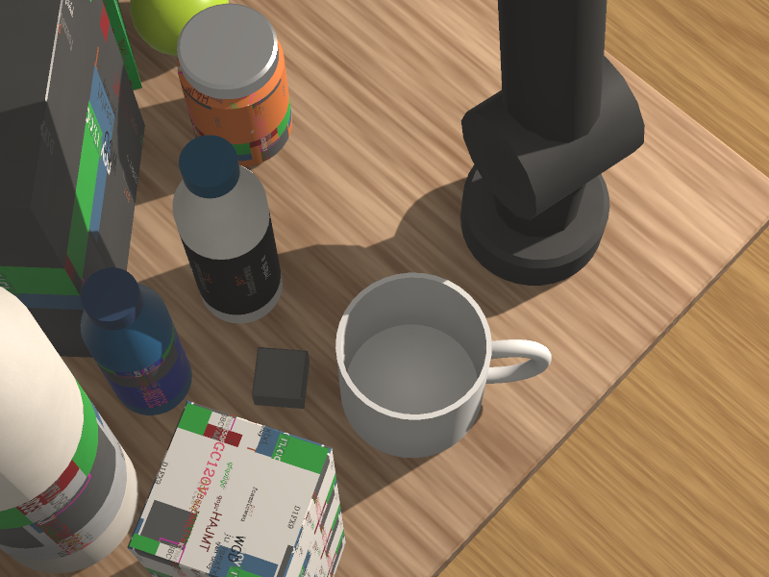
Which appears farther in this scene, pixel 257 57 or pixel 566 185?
pixel 257 57

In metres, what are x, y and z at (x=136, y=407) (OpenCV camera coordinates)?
(-0.146, 0.070, 0.794)

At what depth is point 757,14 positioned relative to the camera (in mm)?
1950

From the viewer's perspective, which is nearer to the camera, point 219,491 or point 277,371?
point 219,491

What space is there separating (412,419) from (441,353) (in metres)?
0.100

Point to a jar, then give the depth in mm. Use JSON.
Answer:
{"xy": [235, 81], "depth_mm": 780}

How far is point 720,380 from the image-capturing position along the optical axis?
1739mm

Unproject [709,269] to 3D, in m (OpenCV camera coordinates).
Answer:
(0.204, -0.012, 0.842)

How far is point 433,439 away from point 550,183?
163mm

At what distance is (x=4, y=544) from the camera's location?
703 millimetres

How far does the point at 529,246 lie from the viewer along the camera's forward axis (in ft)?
2.659

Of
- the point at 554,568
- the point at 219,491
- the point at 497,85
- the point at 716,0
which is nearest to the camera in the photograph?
the point at 219,491

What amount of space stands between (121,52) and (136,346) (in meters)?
0.228

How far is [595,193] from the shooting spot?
824mm

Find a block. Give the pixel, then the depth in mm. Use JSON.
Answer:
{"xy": [281, 377], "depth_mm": 794}

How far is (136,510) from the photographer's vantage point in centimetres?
78.5

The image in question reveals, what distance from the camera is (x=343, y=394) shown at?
0.769 meters

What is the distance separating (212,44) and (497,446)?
29.1cm

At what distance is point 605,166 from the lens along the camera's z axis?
2.415 feet
